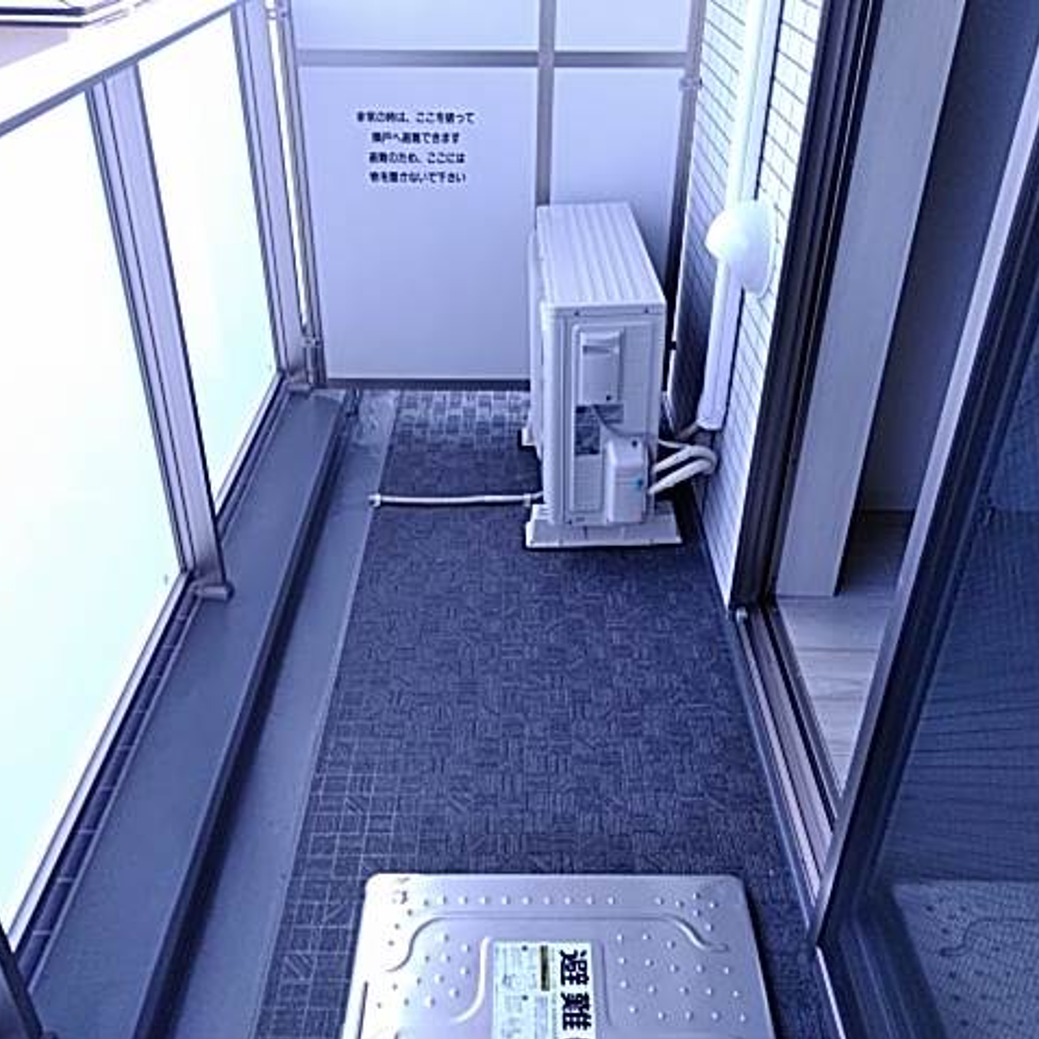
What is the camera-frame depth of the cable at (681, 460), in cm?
254.9
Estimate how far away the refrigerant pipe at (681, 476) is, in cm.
260.5
